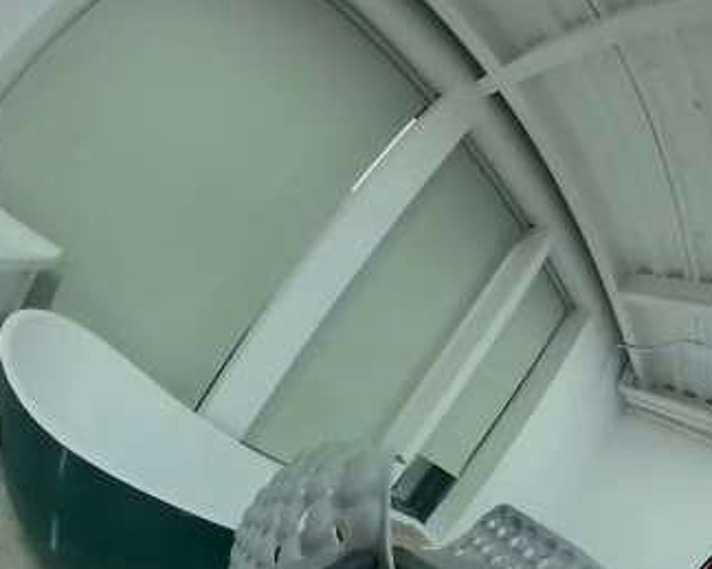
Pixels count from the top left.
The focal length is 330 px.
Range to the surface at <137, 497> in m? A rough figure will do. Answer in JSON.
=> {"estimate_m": 0.6}
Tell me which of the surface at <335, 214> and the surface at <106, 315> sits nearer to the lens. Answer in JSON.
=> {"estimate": "surface at <106, 315>"}
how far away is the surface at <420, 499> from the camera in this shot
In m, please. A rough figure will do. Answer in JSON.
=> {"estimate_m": 2.2}
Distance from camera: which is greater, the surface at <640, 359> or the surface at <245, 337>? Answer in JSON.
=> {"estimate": "surface at <640, 359>"}
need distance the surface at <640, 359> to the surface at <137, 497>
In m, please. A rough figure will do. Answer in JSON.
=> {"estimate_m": 3.7}
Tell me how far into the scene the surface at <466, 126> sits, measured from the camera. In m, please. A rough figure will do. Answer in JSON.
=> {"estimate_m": 1.8}
